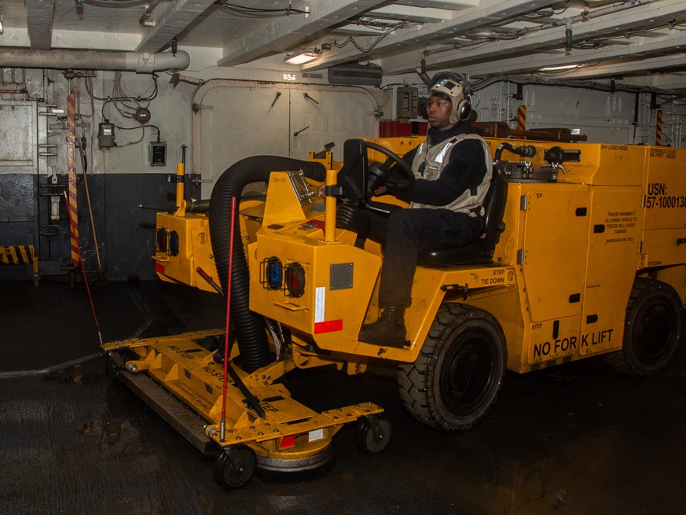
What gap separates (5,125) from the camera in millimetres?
9662

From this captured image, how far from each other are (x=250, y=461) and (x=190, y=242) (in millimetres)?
1734

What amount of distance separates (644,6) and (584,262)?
2.99 meters

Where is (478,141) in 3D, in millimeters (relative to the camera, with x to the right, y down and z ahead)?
(897, -768, 4846)

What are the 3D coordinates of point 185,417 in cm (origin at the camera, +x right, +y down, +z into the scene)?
(-99, 101, 459)

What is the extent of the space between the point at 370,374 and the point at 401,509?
237cm

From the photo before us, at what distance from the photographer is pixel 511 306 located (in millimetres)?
5319

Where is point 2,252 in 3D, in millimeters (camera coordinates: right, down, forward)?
(-4426, -61, 9460)

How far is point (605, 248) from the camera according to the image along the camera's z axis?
5671 mm

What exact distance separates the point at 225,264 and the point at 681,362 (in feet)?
15.0

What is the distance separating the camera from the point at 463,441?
4.95 metres

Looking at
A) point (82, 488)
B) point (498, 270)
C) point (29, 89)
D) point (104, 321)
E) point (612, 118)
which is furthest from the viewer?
point (612, 118)

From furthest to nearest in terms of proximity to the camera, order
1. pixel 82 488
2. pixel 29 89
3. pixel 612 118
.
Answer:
1. pixel 612 118
2. pixel 29 89
3. pixel 82 488

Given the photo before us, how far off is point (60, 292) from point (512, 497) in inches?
275

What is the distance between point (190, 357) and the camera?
17.7 feet

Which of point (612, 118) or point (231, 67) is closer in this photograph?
point (231, 67)

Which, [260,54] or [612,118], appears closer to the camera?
[260,54]

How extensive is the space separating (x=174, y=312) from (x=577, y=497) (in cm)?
546

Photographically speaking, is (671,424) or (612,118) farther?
(612,118)

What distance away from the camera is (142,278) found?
10576mm

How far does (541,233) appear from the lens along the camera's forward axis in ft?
17.1

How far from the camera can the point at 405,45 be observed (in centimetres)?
906

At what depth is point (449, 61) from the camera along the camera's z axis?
10.1 m
